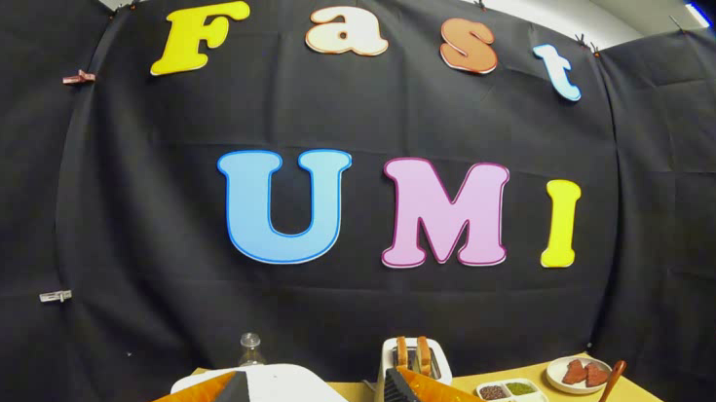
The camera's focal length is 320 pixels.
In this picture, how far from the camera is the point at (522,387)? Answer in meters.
Around 0.568 meters
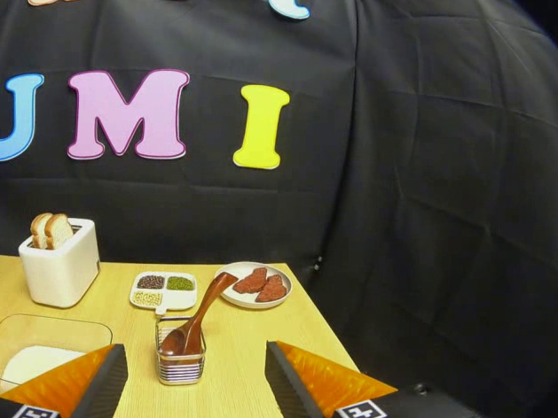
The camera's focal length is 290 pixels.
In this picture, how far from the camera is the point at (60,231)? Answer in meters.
Around 0.481 meters
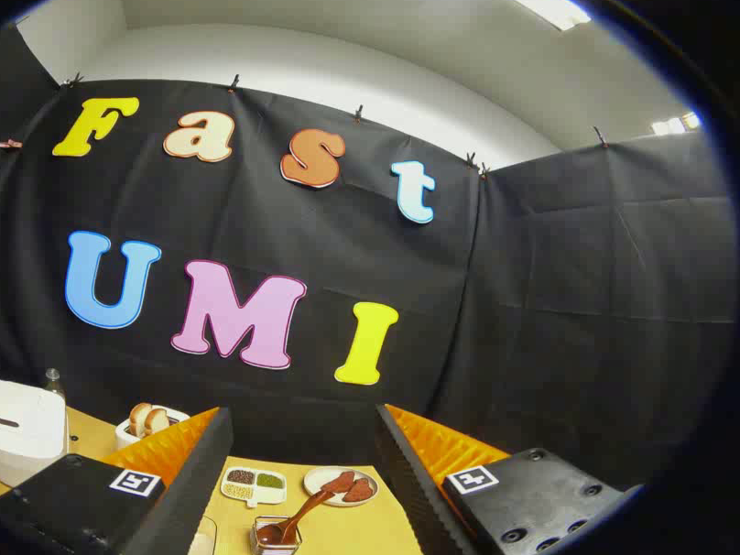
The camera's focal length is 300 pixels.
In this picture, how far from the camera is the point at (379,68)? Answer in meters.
Around 1.291 meters
